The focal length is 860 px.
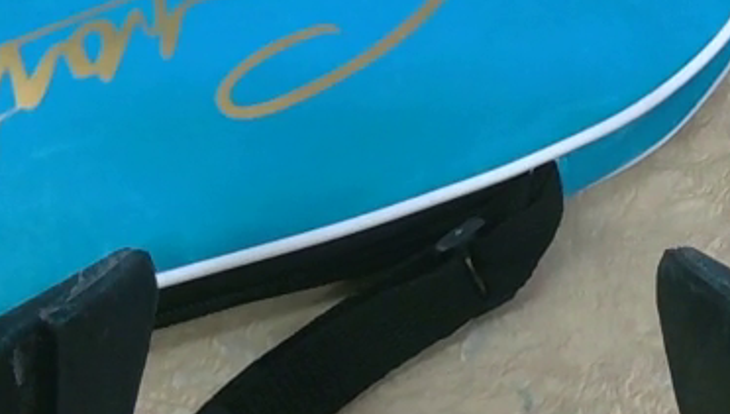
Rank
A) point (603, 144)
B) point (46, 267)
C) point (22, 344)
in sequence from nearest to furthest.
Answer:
point (22, 344), point (46, 267), point (603, 144)

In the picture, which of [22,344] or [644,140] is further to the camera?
[644,140]

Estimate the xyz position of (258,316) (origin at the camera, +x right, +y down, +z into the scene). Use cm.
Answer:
(-2.5, 2.5, 20.0)

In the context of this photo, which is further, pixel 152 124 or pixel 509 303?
pixel 509 303

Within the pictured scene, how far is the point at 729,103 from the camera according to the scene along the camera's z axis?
22.6 cm

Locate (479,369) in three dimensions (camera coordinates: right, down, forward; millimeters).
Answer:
(27, 37, 196)

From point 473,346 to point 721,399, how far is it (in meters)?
0.08

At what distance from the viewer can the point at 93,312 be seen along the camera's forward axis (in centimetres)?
12.3

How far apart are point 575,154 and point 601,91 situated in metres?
0.02

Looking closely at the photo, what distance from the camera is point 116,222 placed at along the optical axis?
173 mm

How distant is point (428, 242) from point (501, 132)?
0.094ft

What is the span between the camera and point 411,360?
19.7 cm

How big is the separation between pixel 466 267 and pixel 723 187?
7.9cm

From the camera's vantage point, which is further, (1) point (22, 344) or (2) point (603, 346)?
(2) point (603, 346)

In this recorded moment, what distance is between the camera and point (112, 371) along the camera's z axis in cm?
13.2

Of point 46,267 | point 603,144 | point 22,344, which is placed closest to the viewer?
point 22,344

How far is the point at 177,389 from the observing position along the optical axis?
19.3cm

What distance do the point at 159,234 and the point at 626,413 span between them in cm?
11.1

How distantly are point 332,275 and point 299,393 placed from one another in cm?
2.6

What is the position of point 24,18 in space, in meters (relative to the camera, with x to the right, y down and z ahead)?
(-0.074, -0.041, 0.187)

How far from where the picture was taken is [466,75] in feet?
0.62

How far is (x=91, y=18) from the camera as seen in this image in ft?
0.62

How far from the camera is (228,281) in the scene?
7.03 inches
